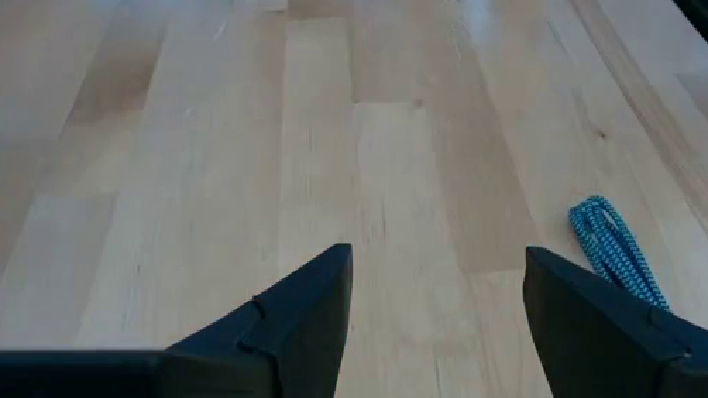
the surface at (622, 209) distance to camera: 24.9 cm
z offset the surface at (323, 285) from the surface at (177, 367): 4.4 cm
the surface at (380, 201) depth (from camera): 26.3 cm
